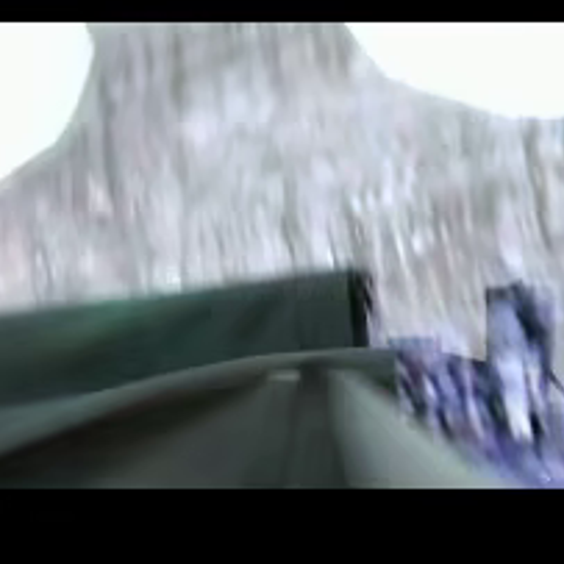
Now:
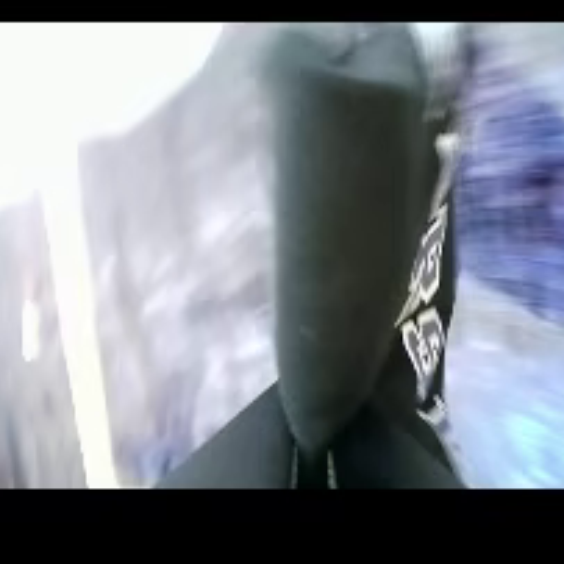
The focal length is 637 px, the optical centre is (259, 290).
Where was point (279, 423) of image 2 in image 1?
on the gripper
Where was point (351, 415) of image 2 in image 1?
on the gripper
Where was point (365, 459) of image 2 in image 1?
on the gripper
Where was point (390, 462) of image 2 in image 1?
on the gripper
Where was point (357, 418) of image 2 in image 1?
on the gripper
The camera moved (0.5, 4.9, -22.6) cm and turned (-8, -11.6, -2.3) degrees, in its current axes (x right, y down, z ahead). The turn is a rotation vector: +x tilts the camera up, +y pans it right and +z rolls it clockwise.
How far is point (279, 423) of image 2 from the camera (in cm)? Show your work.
Same point in image 1: it moves with the camera, so can't triangulate
Depth by eye ≈ 12.9 cm
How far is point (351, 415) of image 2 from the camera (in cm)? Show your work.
Same point in image 1: it moves with the camera, so can't triangulate
Depth by eye ≈ 13.3 cm
